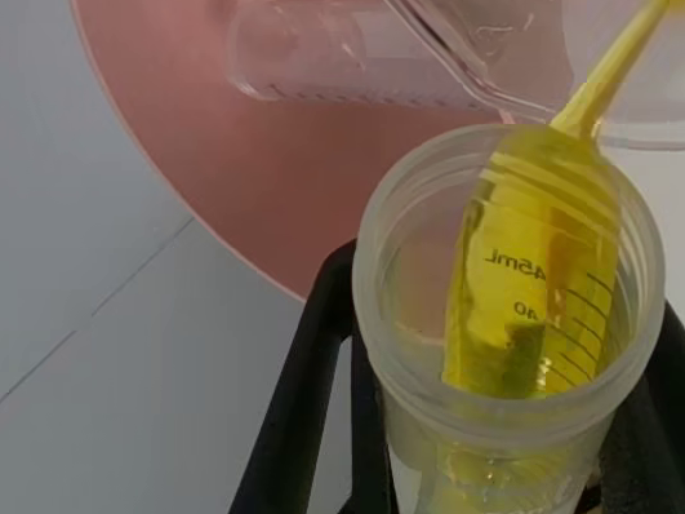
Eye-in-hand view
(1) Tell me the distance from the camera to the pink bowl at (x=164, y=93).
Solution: 27.0 centimetres.
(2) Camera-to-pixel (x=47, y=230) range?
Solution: 36.7 centimetres.
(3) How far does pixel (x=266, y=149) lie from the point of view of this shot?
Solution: 28.7 centimetres.
